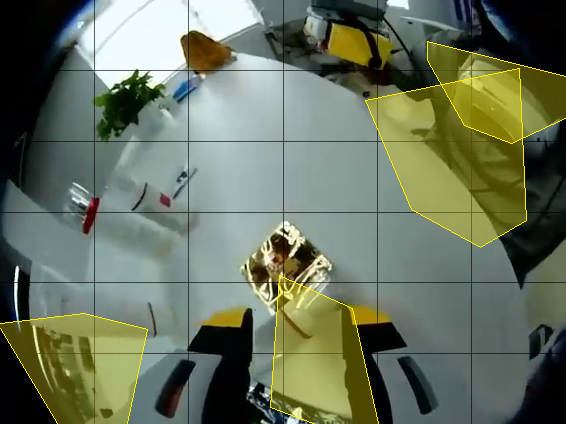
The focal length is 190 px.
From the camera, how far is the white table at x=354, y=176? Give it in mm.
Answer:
164
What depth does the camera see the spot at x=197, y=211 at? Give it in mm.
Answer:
221
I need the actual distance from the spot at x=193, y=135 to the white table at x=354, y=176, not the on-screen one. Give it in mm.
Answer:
354
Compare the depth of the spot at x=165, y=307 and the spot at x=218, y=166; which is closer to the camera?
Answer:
spot at x=165, y=307
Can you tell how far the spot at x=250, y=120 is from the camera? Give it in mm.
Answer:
270
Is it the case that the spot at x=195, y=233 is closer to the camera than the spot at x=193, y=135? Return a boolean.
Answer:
true
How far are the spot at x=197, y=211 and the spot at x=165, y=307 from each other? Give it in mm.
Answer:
132
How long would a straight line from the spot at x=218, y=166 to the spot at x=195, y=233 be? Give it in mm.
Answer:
102
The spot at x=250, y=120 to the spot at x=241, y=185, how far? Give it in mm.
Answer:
138
